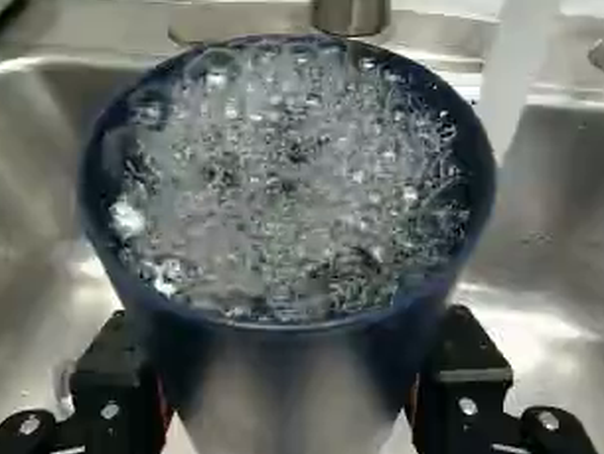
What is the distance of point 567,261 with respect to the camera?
1.188 feet

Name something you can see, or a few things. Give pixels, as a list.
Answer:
- cup [279,393]

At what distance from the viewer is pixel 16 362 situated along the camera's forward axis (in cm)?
37.5

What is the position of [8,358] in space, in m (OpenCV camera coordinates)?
(-0.236, 0.105, 0.372)

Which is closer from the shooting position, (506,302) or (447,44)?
(447,44)

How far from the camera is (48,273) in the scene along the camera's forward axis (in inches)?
15.80

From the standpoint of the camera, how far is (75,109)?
1.089ft

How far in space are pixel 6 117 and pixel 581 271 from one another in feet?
1.422

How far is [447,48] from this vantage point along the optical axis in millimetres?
312

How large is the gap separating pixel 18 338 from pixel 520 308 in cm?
41.3

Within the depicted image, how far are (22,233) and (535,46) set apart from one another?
378 millimetres

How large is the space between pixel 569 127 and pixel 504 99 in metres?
0.225

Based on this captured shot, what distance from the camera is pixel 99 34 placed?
32.2 centimetres

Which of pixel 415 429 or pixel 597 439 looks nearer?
pixel 415 429

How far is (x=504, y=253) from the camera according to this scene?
14.90 inches

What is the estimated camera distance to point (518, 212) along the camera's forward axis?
35.2 cm

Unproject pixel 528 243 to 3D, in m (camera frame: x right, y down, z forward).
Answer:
(0.172, 0.012, 0.366)
